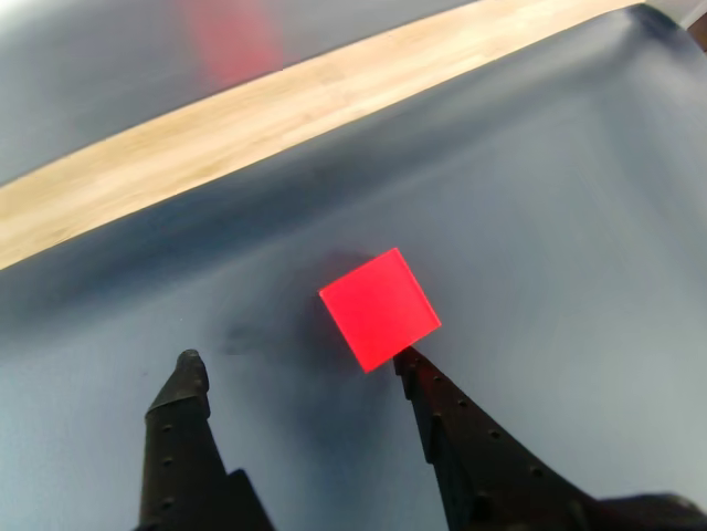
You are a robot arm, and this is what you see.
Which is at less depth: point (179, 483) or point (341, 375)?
point (179, 483)

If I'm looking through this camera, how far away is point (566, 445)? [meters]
0.128

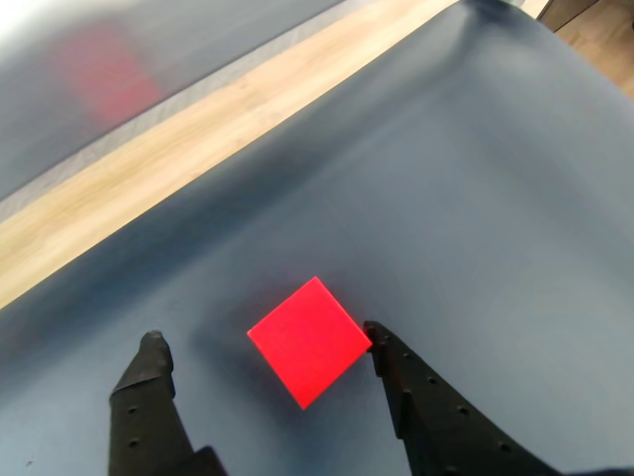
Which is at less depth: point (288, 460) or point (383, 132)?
point (288, 460)

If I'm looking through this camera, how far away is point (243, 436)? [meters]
0.117

